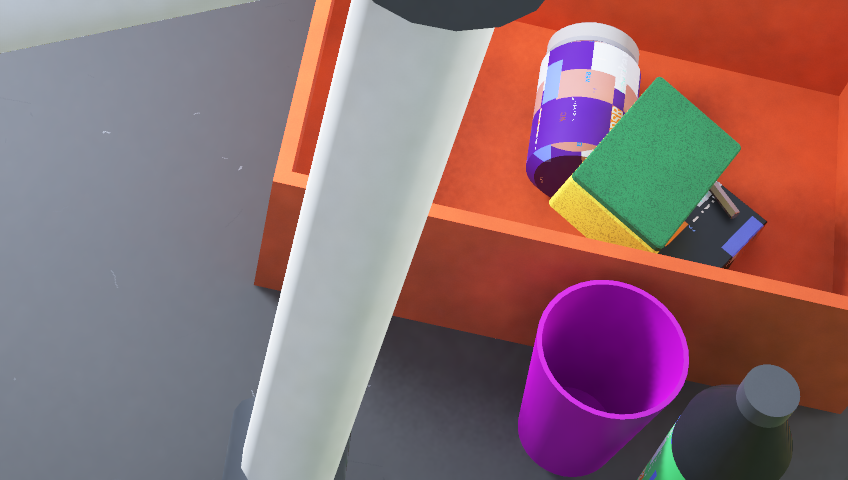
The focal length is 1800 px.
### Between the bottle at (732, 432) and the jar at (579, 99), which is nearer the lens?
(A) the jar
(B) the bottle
(B) the bottle

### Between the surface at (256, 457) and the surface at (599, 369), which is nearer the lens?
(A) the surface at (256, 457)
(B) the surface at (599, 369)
(A) the surface at (256, 457)

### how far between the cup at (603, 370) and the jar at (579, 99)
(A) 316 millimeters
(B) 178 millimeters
(B) 178 millimeters

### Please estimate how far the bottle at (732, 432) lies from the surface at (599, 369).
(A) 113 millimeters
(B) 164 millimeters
(B) 164 millimeters

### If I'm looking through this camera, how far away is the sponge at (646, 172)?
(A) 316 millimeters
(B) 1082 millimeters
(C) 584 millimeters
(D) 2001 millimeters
(B) 1082 millimeters

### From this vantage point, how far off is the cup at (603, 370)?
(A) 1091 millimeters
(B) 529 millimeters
(A) 1091 millimeters

